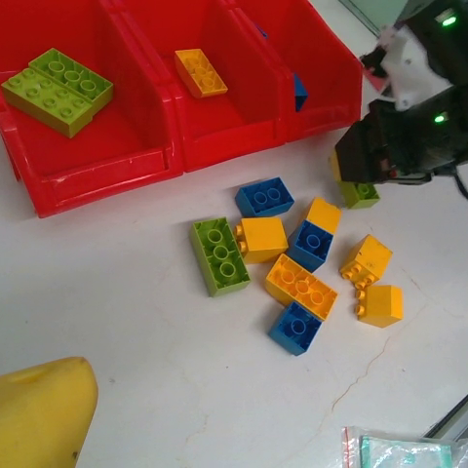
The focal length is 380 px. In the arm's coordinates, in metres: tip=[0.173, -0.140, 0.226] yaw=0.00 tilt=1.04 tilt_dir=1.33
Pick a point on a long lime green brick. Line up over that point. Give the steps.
Long lime green brick: at (218, 257)
Spot straight below the gripper: (166, 433)
Offset right in the image ≈ 0.023 m
Offset up in the image ≈ 0.136 m
Image right, in the arm's axes = (cos(yaw), sin(yaw)) = (cos(0.00), sin(0.00)) = (1.000, 0.000)
Image up, in the arm's axes = (-sin(yaw), cos(yaw)) = (0.000, 1.000)
Move = offset right · image right + offset up · image up = 0.023 · (1.000, 0.000) + 0.136 · (0.000, 1.000) = (0.023, 0.136) m
Target = tip + move = (0.173, -0.140) + (0.023, 0.136) = (0.196, -0.004) m
Distance to move = √(0.023² + 0.136²) = 0.138 m
Lined up already (within 0.02 m)? 0.138 ≥ 0.02, so no
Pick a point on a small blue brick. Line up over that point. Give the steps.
Small blue brick: at (294, 329)
Spot straight below the gripper: (166, 433)
Offset right in the image ≈ 0.094 m
Offset up in the image ≈ 0.082 m
Image right, in the arm's axes = (cos(yaw), sin(yaw)) = (cos(0.00), sin(0.00)) = (1.000, 0.000)
Image up, in the arm's axes = (-sin(yaw), cos(yaw)) = (0.000, 1.000)
Move = offset right · image right + offset up · image up = 0.094 · (1.000, 0.000) + 0.082 · (0.000, 1.000) = (0.094, 0.082) m
Target = tip + move = (0.173, -0.140) + (0.094, 0.082) = (0.267, -0.058) m
Distance to move = √(0.094² + 0.082²) = 0.125 m
Lined up already (within 0.02 m)? 0.125 ≥ 0.02, so no
